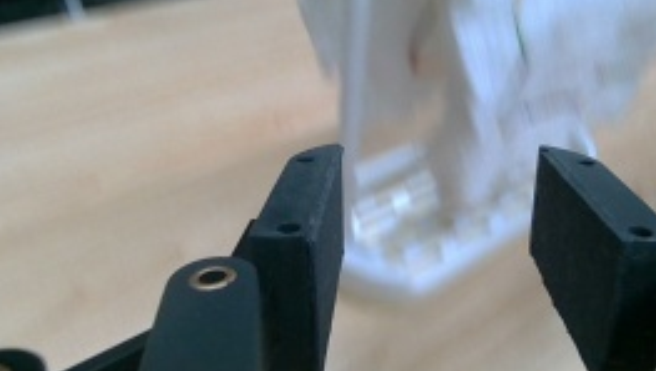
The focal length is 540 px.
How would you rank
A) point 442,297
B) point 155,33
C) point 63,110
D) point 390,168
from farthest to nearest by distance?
point 155,33 → point 63,110 → point 390,168 → point 442,297

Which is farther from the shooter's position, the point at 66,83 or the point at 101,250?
the point at 66,83

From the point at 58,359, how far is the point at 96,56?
0.222 m

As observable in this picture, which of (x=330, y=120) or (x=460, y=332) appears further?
(x=330, y=120)

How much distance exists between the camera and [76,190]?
0.940 feet

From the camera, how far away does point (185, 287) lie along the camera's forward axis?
0.069m

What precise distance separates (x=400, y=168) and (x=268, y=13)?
0.214m

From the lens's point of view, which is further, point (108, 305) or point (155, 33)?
point (155, 33)

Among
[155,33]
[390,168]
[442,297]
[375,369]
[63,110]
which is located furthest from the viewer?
[155,33]

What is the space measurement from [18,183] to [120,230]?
0.065 metres

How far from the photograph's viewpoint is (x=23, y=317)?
236 mm

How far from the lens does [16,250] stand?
26.0 centimetres

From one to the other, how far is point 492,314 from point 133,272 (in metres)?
0.161

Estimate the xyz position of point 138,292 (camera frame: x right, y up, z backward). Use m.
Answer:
(-0.080, -0.046, -0.244)

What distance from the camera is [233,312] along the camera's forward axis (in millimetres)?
64

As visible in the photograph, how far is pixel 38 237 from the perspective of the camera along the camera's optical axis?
10.42 inches

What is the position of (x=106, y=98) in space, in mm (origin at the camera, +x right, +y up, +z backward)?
(-133, 53, -342)

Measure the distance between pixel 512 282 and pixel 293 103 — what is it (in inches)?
6.86

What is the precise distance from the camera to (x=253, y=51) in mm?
387

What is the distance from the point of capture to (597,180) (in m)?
0.083

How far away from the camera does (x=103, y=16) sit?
1.352 feet

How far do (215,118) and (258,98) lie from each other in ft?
0.102

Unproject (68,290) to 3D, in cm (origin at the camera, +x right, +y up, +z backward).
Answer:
(-10.9, -4.4, -24.4)
